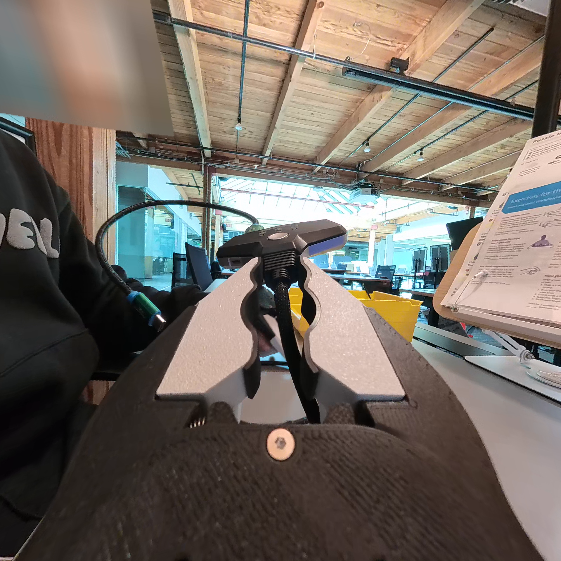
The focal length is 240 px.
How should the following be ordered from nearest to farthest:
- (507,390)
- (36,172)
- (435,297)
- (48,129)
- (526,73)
(36,172), (507,390), (435,297), (48,129), (526,73)

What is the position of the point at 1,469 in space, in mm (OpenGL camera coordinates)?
(-251, -170, -212)

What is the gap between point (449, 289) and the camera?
0.484m

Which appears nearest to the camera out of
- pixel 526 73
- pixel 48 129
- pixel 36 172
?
pixel 36 172

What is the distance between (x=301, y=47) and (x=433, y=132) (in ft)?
8.690

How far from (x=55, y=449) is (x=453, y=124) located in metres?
5.711

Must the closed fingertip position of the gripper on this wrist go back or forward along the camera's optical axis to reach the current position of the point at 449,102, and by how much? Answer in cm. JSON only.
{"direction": "forward", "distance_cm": 332.5}

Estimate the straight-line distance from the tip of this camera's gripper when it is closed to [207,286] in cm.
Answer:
154.0

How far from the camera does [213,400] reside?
0.064 metres

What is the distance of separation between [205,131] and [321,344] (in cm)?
504.1

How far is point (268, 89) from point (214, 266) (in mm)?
2908

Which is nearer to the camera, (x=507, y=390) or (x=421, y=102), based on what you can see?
(x=507, y=390)

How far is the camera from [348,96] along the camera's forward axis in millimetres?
3498

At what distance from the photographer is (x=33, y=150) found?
627 millimetres

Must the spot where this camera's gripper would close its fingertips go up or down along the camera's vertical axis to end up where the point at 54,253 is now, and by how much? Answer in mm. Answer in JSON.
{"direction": "up", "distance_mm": 22}

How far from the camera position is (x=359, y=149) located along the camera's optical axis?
4994 mm

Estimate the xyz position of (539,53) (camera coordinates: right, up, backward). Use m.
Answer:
(2.779, 2.437, -2.528)

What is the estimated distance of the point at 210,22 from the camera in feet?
8.226

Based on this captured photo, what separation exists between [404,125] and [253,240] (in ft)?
17.284

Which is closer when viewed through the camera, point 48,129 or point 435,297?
point 435,297

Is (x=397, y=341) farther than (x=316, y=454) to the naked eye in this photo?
Yes

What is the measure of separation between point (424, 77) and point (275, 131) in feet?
7.102

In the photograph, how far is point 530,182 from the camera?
461 mm

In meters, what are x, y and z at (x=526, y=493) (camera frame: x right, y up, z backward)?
(0.195, -0.169, -0.186)

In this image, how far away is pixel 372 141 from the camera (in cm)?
468.9

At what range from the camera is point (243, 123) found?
4.252 m

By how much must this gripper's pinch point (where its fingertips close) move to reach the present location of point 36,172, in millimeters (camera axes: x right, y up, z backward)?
(-315, 125, -151)
